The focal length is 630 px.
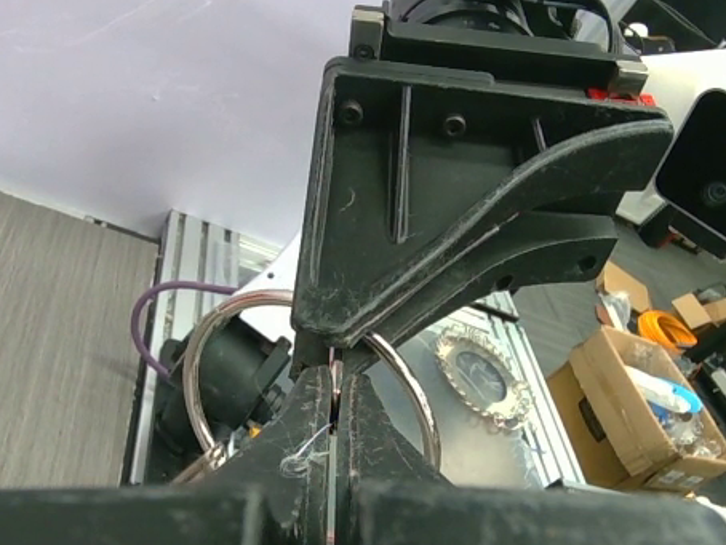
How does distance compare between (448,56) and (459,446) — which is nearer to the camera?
(448,56)

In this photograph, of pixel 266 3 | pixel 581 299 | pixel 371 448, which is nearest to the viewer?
pixel 371 448

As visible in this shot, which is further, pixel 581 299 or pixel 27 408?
pixel 581 299

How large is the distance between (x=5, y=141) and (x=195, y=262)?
23.9 cm

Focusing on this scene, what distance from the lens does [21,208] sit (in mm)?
636

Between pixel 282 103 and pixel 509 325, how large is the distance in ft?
1.772

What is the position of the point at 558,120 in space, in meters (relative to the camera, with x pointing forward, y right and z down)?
(0.183, 0.056, -0.043)

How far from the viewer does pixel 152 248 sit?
70.1 centimetres

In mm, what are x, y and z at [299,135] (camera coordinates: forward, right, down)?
(719, -72, -155)

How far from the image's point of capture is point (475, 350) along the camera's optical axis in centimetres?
90.3

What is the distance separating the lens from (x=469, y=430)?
2.544 ft

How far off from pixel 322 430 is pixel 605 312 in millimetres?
3500

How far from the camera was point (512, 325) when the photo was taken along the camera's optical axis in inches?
40.70

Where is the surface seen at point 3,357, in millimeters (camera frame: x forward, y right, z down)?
(509, -302, 71)

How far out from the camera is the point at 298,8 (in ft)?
2.059

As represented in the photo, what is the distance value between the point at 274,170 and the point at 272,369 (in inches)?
13.66

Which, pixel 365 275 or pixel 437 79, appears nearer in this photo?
pixel 365 275

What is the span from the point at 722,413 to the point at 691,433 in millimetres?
2367

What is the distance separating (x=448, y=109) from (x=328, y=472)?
0.406 ft

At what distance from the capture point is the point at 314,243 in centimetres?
15.4

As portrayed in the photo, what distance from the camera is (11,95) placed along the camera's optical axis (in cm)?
63.9

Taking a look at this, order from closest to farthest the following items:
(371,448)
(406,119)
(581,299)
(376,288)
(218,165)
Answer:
(371,448) < (376,288) < (406,119) < (218,165) < (581,299)

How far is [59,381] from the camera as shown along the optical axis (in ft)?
1.712
